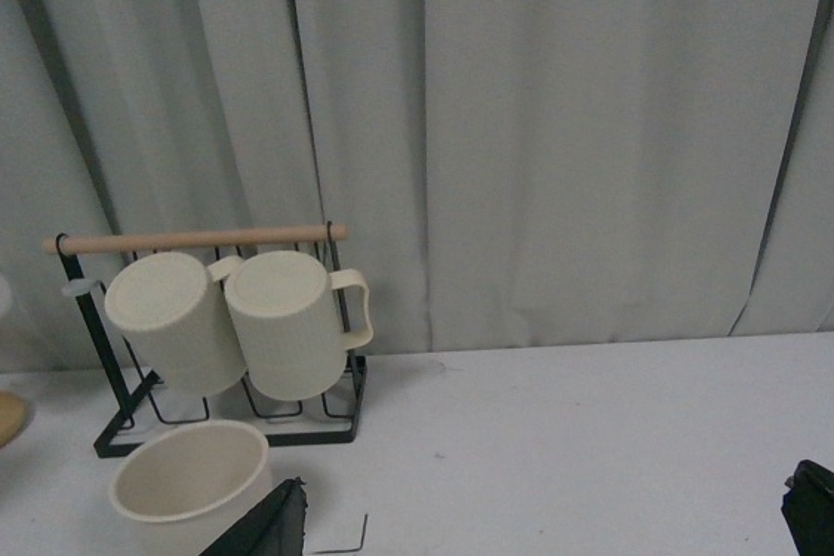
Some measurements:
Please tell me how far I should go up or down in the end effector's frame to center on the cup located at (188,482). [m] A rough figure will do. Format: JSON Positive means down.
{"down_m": 0.22}

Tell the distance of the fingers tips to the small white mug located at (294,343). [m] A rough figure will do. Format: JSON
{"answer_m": 0.37}

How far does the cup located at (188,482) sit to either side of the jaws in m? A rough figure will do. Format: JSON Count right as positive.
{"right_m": -0.21}

